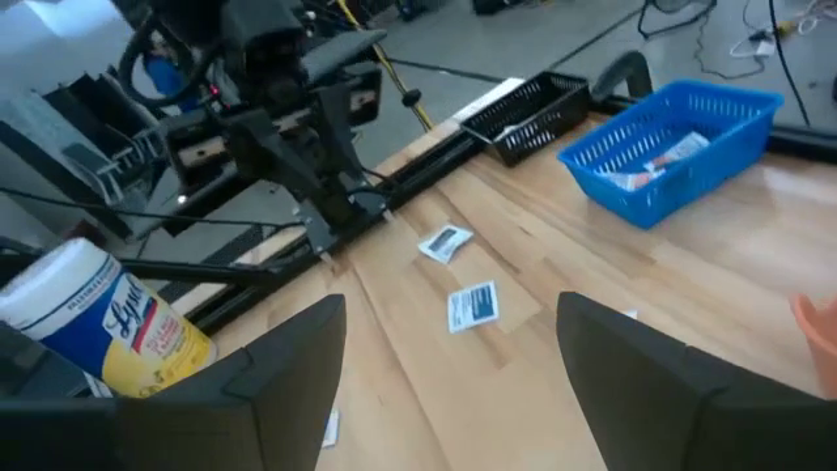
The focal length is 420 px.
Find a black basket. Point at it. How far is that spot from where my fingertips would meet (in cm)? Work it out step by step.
Where the fingertips would meet: pixel (455, 310), depth ≈ 10.9 cm
Black basket: pixel (544, 122), depth ≈ 54.1 cm
Ahead = object depth - fingertip depth = 54.1 - 10.9 = 43.2 cm
Right of the fingertips ≈ 15.6 cm
Down from the fingertips ≈ -16.7 cm
Total distance = √(ahead² + right² + down²) = √(43.2² + 15.6² + (-16.7)²) = 48.9 cm
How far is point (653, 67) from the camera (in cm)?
228.7
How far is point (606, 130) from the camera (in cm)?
43.4
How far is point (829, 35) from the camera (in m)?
1.775
